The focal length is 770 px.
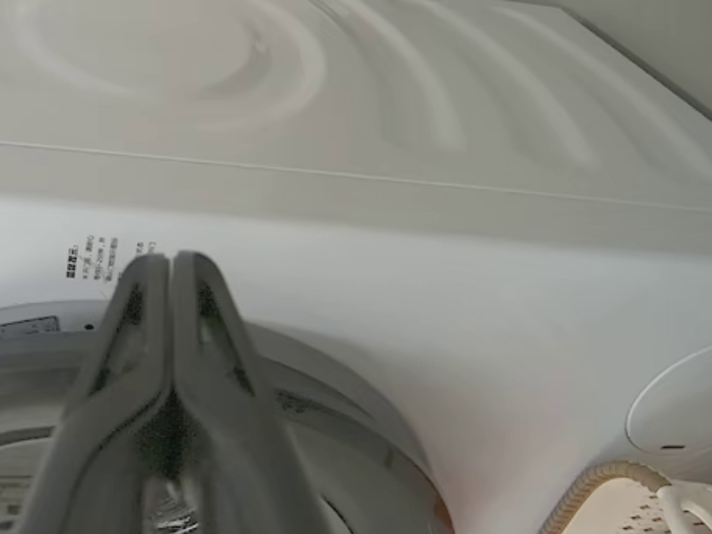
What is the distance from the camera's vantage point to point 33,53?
1.530ft

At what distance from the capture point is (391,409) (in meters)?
0.49

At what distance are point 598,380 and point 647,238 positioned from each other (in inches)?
3.99

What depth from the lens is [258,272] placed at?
17.04 inches

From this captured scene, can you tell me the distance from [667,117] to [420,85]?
185mm

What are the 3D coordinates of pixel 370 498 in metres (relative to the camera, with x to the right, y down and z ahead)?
(0.006, 0.139, 0.506)

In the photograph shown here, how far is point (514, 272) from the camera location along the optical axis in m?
0.47

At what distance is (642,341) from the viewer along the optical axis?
0.52m

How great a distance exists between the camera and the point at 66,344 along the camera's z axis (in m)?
0.39

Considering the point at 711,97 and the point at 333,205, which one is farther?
the point at 711,97

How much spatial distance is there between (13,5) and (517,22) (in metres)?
0.44

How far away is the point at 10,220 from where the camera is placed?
0.38m

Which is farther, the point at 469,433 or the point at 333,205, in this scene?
the point at 469,433

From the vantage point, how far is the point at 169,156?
41.5 centimetres

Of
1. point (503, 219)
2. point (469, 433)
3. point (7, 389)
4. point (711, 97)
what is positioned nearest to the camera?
point (7, 389)

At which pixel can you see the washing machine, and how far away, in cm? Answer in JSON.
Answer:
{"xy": [149, 58], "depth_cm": 49.9}

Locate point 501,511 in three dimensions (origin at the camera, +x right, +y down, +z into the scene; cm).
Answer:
(9.7, 16.8, 60.8)

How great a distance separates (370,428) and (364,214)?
0.12 metres
